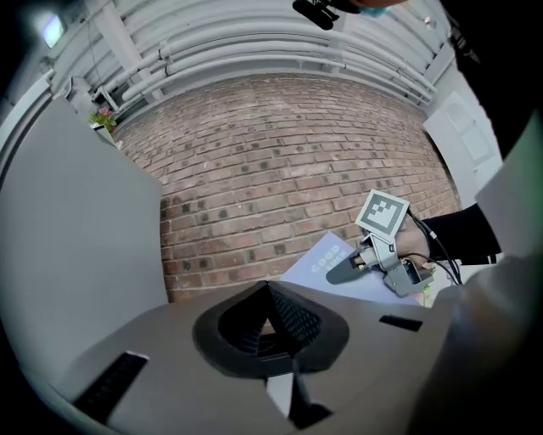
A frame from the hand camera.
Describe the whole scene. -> A wide, curved view shows a brick surface between a plain grey panel on the left and white parts on the right, with white pipes along the top. On the right, a hand in a dark sleeve is by a gripper device with a black-and-white square marker, next to a flat pale purple item with lettering on it. The camera's own dark gripper fills the bottom centre.
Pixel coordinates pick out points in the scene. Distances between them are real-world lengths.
Please estimate how far the spot at pixel (x=301, y=144) lies from the spot at pixel (x=288, y=201). -> 31.2cm
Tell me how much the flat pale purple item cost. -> I can't tell its price from the photo.
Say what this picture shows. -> It shows a fisheye view of a brick-surfaced room where a person's hand is using a gripper device beside a flat pale purple item.
Kindly provide the distance between the spot at pixel (x=335, y=279) and the notebook @ (x=327, y=264). -> 4.3cm
The spot at pixel (x=165, y=149) is how far from the spot at pixel (x=177, y=262)? -> 62.9cm
